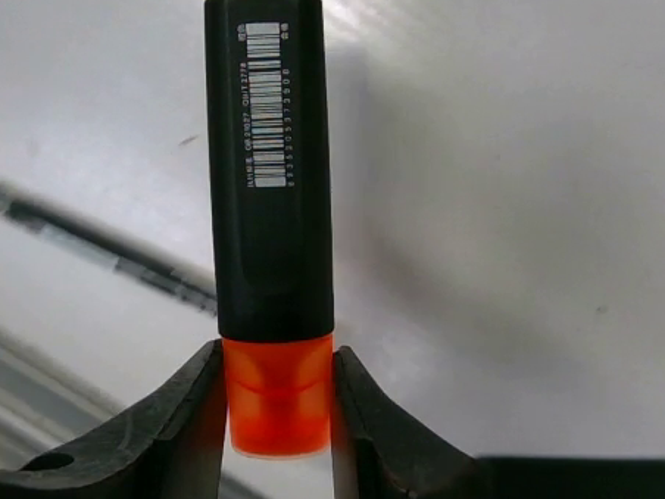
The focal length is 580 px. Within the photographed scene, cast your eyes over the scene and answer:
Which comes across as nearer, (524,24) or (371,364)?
(524,24)

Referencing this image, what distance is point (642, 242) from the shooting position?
18.3cm

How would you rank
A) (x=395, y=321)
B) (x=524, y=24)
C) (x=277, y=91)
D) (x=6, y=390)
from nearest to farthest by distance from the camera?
1. (x=277, y=91)
2. (x=524, y=24)
3. (x=395, y=321)
4. (x=6, y=390)

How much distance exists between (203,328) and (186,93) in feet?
0.274

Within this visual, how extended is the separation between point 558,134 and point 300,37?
96 mm

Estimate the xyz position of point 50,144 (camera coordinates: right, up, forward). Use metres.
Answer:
(-0.099, 0.037, 0.200)

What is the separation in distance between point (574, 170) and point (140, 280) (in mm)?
151

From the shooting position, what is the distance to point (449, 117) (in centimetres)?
18.0

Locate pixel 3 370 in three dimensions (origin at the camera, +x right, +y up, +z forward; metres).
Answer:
(-0.139, -0.051, 0.232)

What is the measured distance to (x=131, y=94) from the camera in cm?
19.1

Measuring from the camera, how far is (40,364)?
22.8 cm

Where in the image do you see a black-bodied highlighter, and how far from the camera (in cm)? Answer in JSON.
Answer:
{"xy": [269, 214], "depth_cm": 12.3}

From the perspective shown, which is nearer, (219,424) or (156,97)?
(219,424)

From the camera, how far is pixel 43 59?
0.192m

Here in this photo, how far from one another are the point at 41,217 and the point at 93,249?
0.023 meters

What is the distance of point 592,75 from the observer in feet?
0.565

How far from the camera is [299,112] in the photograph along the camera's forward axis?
0.120 meters

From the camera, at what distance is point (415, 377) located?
20.6 cm
